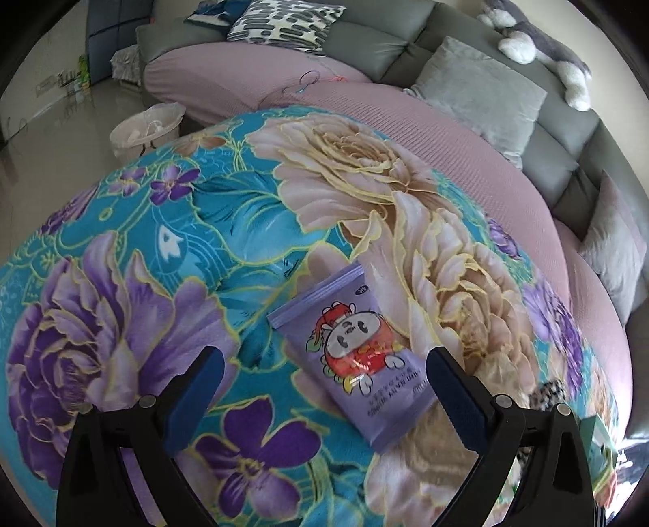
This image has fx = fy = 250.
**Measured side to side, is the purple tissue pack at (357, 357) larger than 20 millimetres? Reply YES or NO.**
YES

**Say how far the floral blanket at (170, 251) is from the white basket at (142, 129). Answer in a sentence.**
The straight-line distance between the floral blanket at (170, 251) and the white basket at (142, 129) is 728 millimetres.

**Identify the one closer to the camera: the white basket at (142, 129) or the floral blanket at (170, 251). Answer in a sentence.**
Comparing how far the white basket at (142, 129) and the floral blanket at (170, 251) are from the camera, the nearer is the floral blanket.

